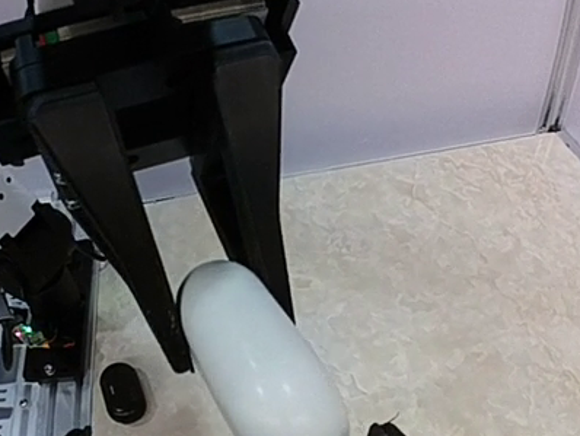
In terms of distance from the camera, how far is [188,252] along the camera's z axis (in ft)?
1.936

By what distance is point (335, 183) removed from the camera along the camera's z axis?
2.189 feet

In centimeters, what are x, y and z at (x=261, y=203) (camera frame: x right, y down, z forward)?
(-0.7, -0.4, 12.9)

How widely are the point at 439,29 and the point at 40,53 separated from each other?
616mm

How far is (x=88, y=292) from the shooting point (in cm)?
54.3

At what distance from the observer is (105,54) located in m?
0.117

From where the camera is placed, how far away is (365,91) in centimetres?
67.0

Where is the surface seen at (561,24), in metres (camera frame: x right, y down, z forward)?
(0.426, -0.287, 0.650)

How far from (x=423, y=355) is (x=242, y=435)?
0.423m

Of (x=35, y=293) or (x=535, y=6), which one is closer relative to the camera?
(x=35, y=293)

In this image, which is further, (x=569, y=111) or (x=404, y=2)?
(x=569, y=111)

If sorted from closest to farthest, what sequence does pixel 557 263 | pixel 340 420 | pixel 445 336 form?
pixel 340 420, pixel 445 336, pixel 557 263

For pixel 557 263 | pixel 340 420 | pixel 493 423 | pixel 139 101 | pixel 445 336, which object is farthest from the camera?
pixel 557 263

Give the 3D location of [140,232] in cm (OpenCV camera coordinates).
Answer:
(-3.6, 0.4, 11.7)

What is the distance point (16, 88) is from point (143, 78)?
3.4 cm

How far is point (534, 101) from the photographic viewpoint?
0.744 m

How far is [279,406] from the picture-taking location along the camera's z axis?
92mm

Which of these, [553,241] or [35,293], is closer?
[35,293]

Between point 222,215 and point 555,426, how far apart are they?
1.414 ft

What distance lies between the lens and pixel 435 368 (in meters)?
0.469

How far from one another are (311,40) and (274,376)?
0.565 metres

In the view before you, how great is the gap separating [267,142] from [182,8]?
4.4 cm

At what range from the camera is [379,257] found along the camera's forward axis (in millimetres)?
573
